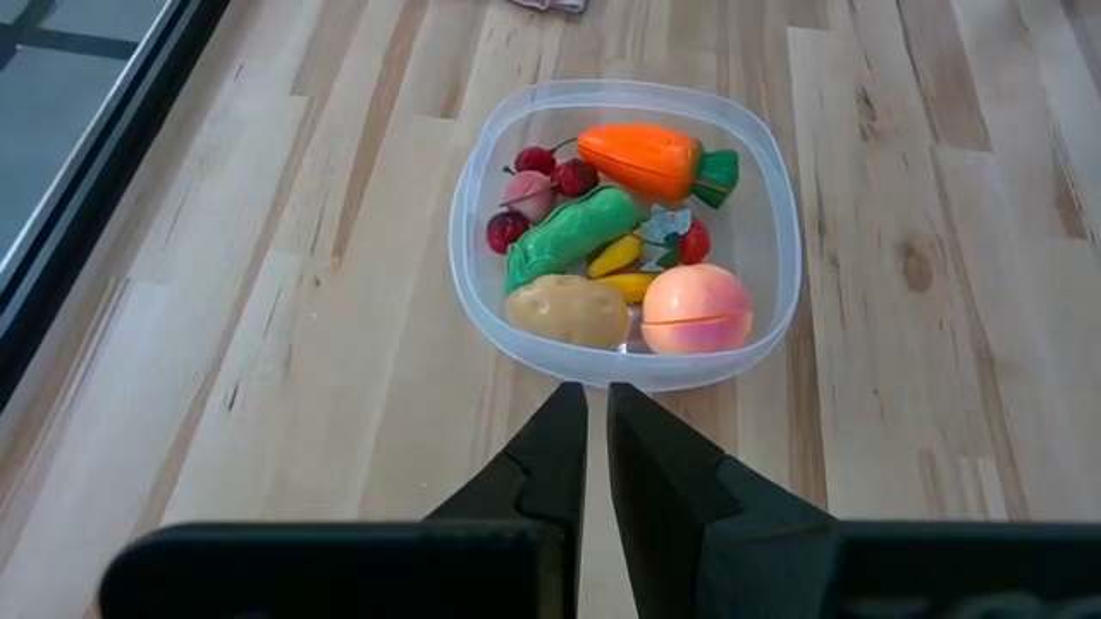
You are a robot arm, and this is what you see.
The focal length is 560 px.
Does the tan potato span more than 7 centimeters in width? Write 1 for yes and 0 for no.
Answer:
0
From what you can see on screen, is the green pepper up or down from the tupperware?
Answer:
down
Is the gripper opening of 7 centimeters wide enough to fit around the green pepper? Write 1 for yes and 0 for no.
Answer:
1
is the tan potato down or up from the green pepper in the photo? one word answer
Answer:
down
